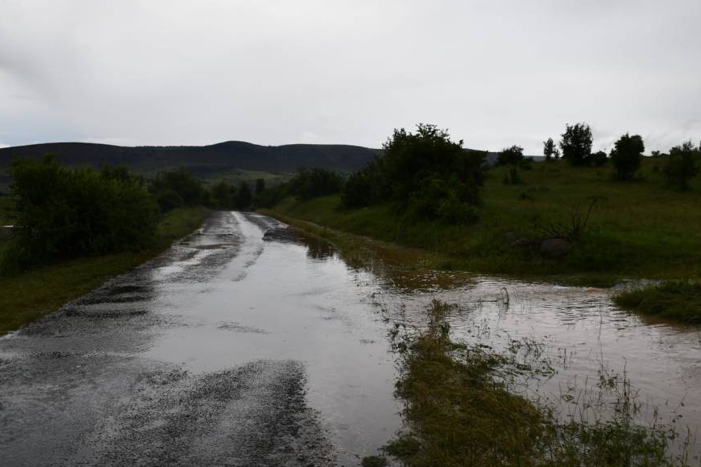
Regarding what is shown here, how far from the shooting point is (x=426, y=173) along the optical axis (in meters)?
33.2

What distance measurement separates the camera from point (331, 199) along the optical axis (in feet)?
196

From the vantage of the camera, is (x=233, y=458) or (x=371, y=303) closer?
(x=233, y=458)

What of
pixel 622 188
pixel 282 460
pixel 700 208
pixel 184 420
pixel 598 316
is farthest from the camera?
pixel 622 188

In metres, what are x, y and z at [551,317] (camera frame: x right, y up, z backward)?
(4.01, -1.69, -11.13)

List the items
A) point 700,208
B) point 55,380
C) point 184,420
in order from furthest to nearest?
point 700,208, point 55,380, point 184,420

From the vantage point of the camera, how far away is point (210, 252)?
24429 mm

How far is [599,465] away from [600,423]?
1.15 meters

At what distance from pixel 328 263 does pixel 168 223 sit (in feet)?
87.1

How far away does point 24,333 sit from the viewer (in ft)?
32.0

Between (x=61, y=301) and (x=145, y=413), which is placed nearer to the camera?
(x=145, y=413)

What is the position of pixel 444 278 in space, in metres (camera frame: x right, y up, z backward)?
(2.78, -1.33, -16.45)

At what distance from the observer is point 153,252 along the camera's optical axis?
2382 centimetres

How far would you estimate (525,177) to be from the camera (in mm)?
46963

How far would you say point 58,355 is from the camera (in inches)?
333

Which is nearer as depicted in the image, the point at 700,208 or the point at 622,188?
the point at 700,208

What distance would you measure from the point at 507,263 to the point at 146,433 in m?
14.1

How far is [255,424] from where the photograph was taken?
5.98 meters

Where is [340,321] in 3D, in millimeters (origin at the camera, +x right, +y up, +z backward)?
(-200, -1789, -11072)

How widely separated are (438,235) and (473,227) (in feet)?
5.22

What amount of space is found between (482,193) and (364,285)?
23606mm

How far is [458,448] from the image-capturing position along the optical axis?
5299 millimetres

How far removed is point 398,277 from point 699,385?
33.1 ft
